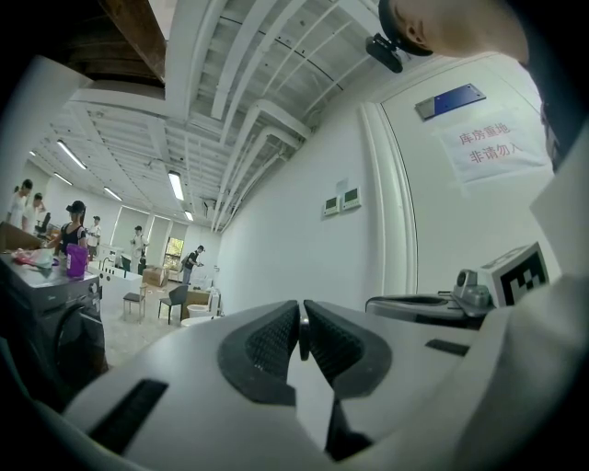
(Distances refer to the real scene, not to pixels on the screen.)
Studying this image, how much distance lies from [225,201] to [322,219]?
7.789 feet

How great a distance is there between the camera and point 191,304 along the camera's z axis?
7.165ft

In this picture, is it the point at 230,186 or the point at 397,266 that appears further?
the point at 230,186

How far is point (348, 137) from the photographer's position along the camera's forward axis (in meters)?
0.646

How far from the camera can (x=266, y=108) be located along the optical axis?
778 mm

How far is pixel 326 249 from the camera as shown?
604 millimetres

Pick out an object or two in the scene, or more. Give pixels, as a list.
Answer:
- key [301,336]
- paper sign [487,148]

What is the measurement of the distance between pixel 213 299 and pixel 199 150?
2.531 m

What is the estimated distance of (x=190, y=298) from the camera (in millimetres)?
2190

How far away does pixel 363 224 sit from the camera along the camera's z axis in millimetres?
481

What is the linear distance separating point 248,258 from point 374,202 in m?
1.411

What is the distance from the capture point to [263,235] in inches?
51.35

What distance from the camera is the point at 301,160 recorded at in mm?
1051

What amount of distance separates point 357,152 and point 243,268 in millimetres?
1642

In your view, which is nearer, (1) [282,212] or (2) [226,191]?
(1) [282,212]

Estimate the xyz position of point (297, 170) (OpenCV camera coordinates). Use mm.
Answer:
(10, -500, 1048)

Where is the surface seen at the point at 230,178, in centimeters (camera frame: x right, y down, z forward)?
(-92.7, -78.2, 177.6)

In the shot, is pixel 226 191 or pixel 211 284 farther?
pixel 211 284
